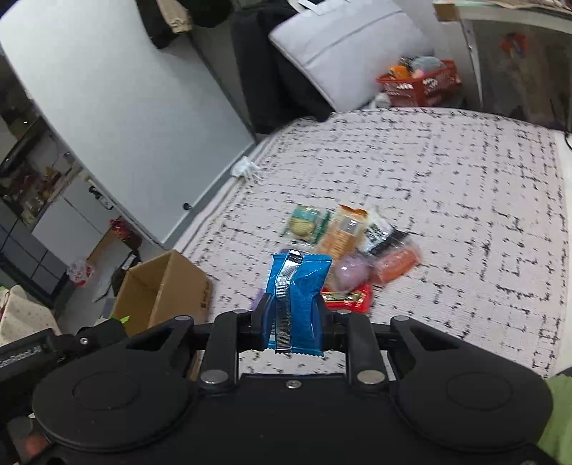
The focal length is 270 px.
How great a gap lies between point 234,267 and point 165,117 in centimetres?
125.0

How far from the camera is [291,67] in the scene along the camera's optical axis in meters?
0.545

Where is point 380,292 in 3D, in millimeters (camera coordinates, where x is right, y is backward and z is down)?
(97, -283, 64)

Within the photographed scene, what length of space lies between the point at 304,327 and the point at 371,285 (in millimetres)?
185

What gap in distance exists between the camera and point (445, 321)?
0.226 meters

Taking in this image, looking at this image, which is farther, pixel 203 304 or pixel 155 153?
pixel 155 153

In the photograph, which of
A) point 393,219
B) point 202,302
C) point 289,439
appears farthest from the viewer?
point 202,302

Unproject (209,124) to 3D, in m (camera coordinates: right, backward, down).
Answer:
(-0.513, -1.476, -0.675)

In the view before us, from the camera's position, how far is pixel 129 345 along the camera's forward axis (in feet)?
0.218

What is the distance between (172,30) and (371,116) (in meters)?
1.237

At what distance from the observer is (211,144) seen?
4.980 ft

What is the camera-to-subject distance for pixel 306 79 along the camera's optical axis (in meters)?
0.556

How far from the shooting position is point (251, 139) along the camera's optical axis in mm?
1720

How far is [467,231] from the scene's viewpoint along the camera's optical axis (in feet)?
0.886

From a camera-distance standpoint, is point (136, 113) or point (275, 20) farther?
point (136, 113)

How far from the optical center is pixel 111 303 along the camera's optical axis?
1.427 m

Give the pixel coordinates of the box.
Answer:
(161,286)

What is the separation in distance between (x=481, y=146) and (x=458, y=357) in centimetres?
41.3
